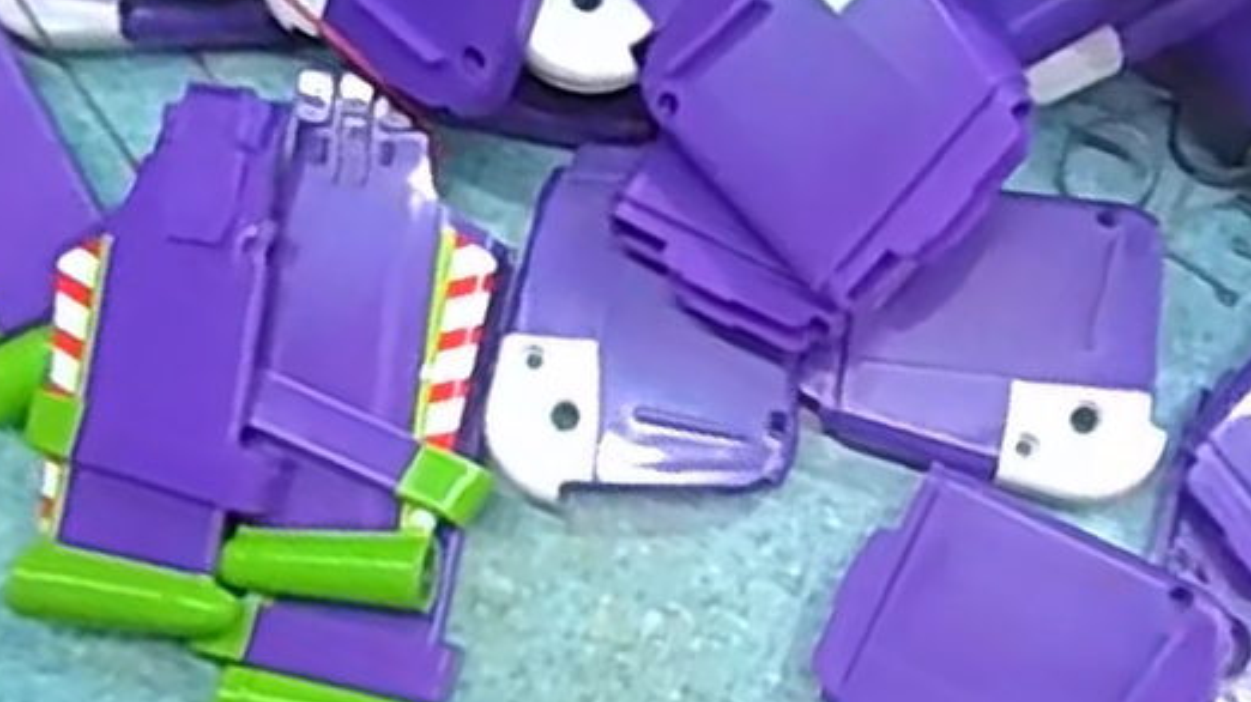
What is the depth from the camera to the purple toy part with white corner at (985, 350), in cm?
29.9
